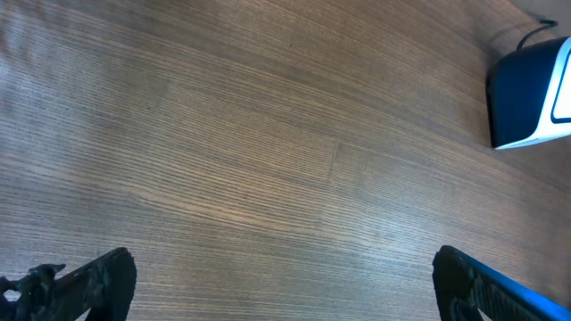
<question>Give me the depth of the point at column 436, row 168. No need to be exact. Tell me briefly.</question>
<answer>I'd estimate 0.34 meters.</answer>
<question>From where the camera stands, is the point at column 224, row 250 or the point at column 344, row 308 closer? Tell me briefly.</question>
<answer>The nearer one is the point at column 224, row 250.</answer>
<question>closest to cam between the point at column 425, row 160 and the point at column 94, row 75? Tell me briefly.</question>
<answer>The point at column 94, row 75 is closer.</answer>
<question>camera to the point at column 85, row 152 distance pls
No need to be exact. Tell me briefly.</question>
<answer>Estimated at 0.21 meters.</answer>
